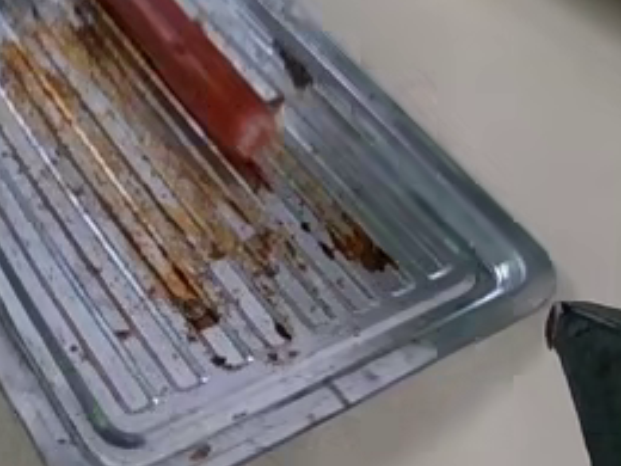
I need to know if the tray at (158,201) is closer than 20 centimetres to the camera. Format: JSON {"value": false}
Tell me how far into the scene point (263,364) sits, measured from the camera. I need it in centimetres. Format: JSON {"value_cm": 22.5}
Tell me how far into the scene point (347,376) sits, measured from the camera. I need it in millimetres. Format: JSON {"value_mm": 226}
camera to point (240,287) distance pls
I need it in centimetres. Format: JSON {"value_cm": 24.0}
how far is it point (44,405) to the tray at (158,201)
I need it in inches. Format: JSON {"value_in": 2.9}
